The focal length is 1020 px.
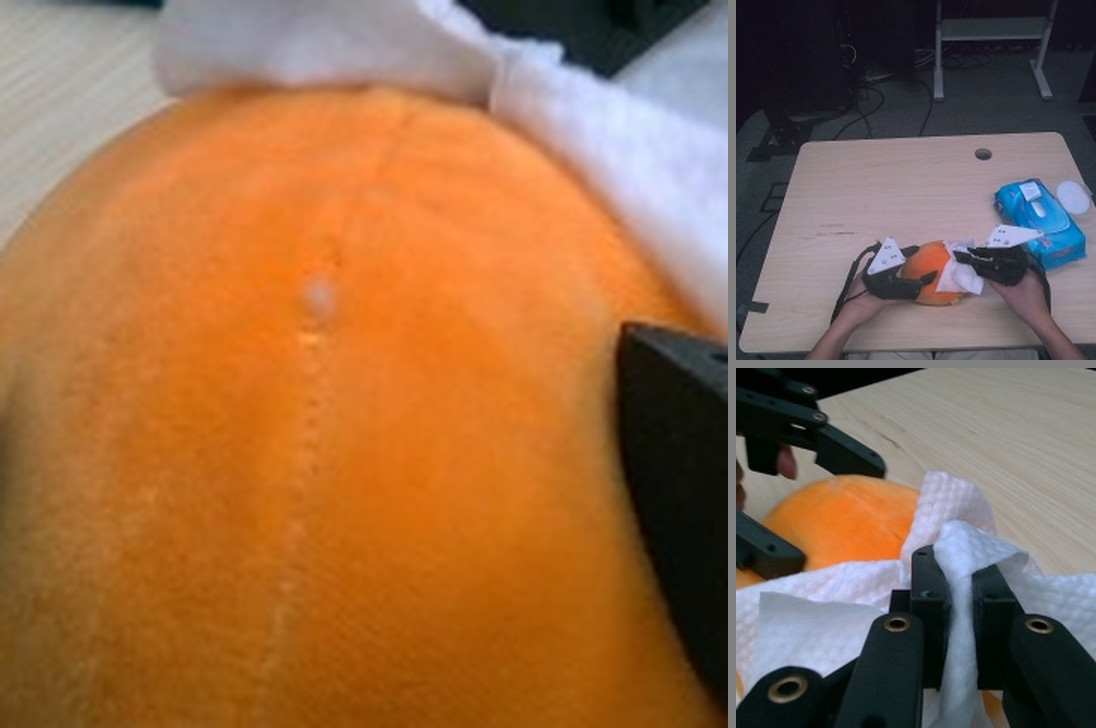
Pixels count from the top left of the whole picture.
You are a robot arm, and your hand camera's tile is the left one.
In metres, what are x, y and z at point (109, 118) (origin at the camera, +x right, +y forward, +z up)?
(-0.070, 0.270, 0.068)

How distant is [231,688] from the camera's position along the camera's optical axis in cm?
7.4

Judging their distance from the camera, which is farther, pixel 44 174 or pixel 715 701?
pixel 44 174

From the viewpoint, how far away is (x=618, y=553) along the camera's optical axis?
0.292ft

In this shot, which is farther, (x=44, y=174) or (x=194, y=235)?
(x=44, y=174)

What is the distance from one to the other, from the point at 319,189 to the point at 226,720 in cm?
4.7

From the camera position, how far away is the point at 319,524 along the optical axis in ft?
0.252

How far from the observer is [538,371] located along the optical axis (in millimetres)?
91

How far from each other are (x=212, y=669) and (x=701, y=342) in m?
0.052

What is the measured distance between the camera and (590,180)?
12.6 centimetres

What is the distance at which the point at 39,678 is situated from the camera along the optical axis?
7.7cm

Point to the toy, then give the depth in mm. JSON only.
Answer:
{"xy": [314, 538], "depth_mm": 76}

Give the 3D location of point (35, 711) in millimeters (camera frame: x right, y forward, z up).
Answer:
(-26, 77, -27)

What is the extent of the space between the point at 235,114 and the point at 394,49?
0.026 meters

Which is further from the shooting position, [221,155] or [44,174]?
[44,174]

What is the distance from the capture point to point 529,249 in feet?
0.334

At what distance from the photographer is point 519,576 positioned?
8.2 cm

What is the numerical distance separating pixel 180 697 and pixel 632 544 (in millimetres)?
41
